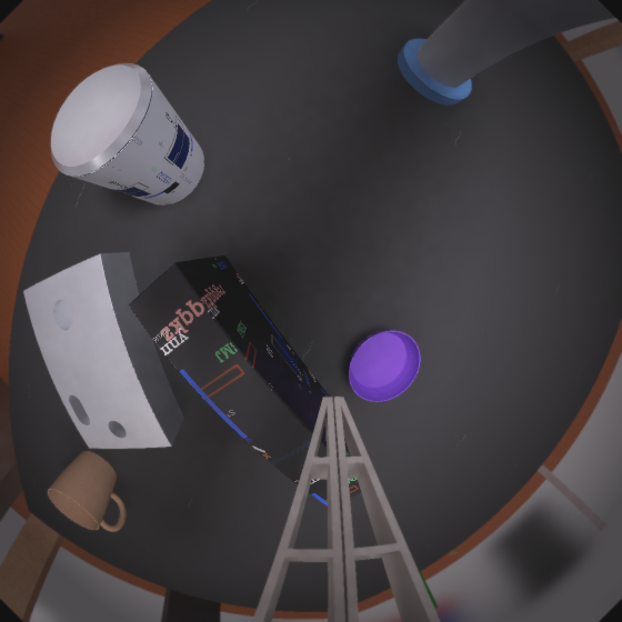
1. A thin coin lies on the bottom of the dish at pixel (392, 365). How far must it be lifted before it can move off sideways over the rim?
0.7 inches.
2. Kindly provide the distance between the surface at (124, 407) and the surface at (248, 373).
6.3 inches.
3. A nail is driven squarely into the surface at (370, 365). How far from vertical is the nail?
0 degrees.
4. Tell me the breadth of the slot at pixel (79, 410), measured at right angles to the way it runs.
0.7 inches.
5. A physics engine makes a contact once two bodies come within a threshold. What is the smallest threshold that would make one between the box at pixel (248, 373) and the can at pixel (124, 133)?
2.4 inches.
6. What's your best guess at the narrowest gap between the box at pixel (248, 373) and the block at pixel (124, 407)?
2.4 inches.
